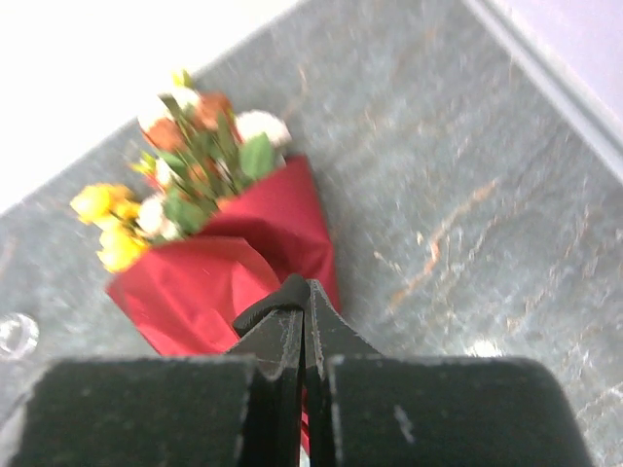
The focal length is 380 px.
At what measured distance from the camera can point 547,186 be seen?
1.225ft

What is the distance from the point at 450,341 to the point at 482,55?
1.047 ft

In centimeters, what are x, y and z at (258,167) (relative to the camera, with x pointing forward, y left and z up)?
(42.4, 5.7, 7.4)

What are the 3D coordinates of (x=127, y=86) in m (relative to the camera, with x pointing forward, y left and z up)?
(0.580, 0.281, 0.228)

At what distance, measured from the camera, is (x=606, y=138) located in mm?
373

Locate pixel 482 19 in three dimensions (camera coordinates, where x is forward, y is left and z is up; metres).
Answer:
(0.440, -0.202, 0.251)

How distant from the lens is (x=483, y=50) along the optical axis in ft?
1.409

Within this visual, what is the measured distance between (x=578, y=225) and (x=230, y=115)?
1.257 feet

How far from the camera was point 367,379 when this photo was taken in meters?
0.033

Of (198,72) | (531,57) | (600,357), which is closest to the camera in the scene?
(600,357)

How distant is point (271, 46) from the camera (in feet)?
1.772

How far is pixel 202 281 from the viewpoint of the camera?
14.09 inches

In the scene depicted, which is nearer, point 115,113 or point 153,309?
point 153,309

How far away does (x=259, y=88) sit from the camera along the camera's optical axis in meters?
0.529

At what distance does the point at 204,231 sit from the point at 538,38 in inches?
16.32

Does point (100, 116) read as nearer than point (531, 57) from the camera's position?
No

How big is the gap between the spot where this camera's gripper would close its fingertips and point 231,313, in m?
0.241

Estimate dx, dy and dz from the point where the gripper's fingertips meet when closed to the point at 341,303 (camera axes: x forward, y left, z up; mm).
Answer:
(264, -36, -54)

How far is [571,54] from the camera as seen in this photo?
0.391 m

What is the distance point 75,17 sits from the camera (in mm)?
473

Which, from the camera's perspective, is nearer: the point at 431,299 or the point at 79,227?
the point at 431,299

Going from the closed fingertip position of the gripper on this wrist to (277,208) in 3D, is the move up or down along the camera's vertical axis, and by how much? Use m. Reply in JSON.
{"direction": "up", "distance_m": 0.044}

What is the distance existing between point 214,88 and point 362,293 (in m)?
0.372

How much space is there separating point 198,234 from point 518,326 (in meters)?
0.308

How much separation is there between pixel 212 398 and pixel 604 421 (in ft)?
1.343

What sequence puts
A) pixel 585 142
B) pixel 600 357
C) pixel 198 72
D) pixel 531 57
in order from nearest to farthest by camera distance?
pixel 600 357, pixel 585 142, pixel 531 57, pixel 198 72

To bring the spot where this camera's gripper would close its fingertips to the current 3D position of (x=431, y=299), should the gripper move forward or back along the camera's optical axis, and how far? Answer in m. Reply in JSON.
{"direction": "forward", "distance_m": 0.237}
